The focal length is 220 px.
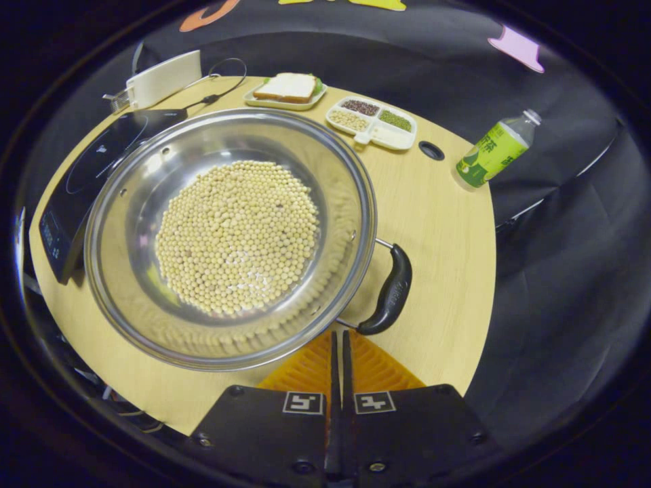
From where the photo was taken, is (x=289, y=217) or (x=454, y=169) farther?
(x=454, y=169)

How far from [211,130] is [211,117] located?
1.8 cm

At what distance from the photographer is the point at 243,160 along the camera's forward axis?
23.3cm

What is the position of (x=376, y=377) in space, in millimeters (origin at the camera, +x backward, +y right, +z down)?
(-85, 24, 72)

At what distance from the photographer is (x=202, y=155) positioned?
0.21 metres

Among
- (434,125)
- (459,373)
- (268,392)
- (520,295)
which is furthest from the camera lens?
(520,295)

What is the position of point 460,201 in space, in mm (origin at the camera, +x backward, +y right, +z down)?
(-304, 221, -81)

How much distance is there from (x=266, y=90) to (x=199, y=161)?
0.24 meters

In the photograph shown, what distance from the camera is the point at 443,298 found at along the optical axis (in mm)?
230

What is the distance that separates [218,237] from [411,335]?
234mm

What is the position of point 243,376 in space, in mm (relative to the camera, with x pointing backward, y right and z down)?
(-162, -80, 142)

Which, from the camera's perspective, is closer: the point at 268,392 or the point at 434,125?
the point at 268,392

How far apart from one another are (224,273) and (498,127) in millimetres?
411

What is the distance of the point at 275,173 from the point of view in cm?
23.6

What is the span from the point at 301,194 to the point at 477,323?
0.29 meters

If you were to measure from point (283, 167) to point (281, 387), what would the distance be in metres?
0.24

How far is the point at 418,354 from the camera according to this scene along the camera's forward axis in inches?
7.75

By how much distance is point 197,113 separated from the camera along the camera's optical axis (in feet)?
1.02

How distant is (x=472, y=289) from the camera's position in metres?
0.24

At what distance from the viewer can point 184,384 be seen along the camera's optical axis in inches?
5.64

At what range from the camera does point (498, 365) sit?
461mm

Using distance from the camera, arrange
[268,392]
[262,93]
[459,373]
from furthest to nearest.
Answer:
[262,93] > [459,373] > [268,392]

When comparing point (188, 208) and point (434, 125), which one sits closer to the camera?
point (188, 208)
